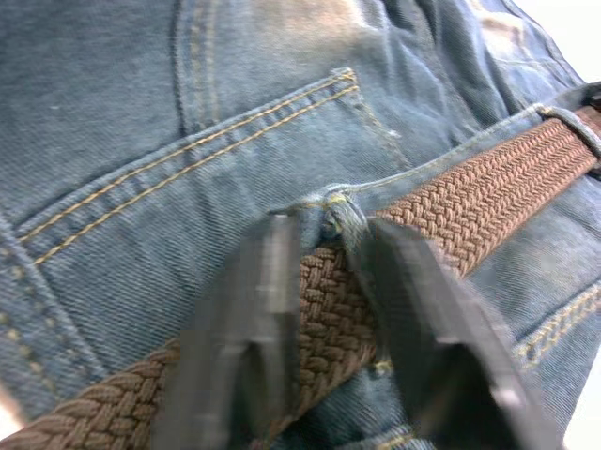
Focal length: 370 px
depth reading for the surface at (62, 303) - 8 cm.
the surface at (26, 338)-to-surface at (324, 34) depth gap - 9 cm.
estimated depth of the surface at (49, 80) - 10 cm.
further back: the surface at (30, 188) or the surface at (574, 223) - The surface at (574, 223).
